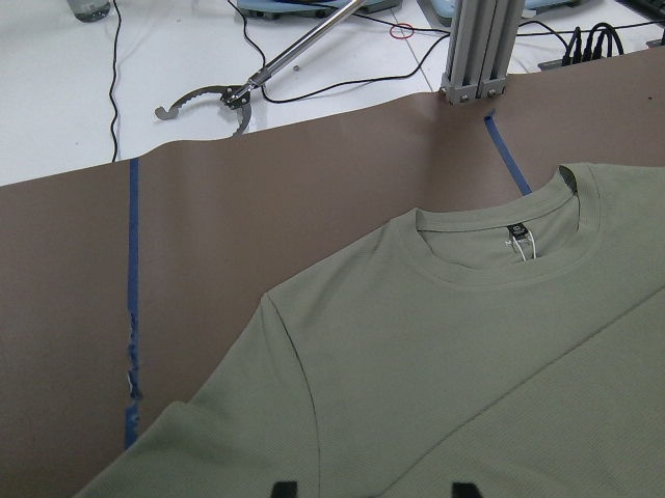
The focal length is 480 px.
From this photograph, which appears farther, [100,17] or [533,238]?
[100,17]

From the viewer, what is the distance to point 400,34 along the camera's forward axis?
809 mm

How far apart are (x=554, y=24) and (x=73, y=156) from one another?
78.8 centimetres

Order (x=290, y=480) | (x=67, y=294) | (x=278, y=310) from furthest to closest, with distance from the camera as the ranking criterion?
(x=67, y=294), (x=278, y=310), (x=290, y=480)

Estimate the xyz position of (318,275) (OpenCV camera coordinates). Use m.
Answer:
(-0.014, 0.026, 0.449)

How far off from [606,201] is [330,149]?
285 mm

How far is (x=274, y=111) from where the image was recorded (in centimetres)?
73.2

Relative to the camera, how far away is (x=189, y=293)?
1.485 ft

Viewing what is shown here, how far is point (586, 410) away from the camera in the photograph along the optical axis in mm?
362

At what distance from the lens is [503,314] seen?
16.28 inches

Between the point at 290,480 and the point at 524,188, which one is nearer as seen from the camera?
the point at 290,480

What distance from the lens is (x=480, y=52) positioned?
49.9 centimetres

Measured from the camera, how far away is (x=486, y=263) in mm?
443

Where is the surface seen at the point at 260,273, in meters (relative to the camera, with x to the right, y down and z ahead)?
(-0.070, 0.025, 0.458)

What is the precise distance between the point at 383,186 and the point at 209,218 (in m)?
0.18

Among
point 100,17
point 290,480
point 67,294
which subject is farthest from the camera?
point 100,17

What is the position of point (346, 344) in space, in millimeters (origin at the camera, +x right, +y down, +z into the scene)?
(11, 84, 411)

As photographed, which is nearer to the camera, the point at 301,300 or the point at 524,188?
the point at 301,300

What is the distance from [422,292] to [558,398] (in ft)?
0.45

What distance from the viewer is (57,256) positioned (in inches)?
19.25

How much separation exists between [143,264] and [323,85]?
0.42 metres

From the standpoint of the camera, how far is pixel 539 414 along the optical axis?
1.192 feet

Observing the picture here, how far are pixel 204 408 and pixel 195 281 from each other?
122mm
